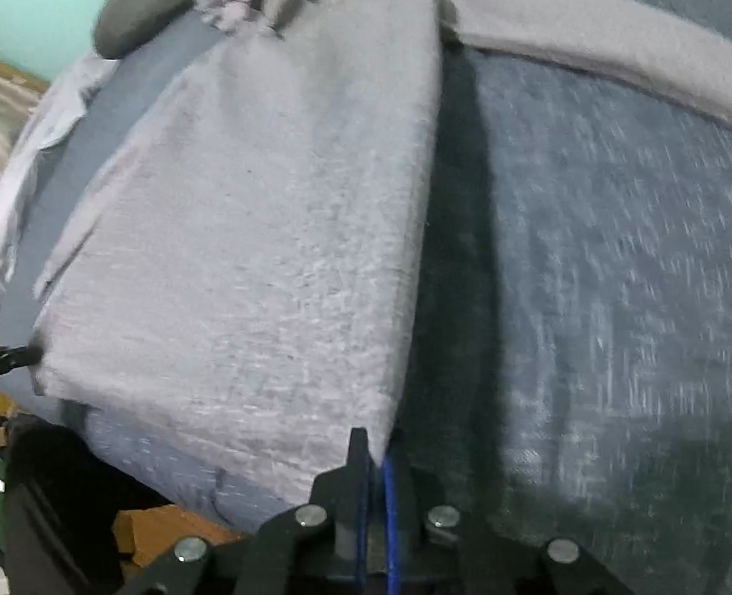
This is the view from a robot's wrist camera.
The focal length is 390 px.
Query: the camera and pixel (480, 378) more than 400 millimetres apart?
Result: no
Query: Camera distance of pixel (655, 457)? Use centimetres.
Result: 12.2 centimetres
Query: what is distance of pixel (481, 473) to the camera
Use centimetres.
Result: 15.9 centimetres
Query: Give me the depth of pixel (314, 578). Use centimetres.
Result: 6.1 centimetres
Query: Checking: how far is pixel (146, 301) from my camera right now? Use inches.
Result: 12.9 inches
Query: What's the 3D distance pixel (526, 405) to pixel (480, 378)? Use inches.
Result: 1.1 inches
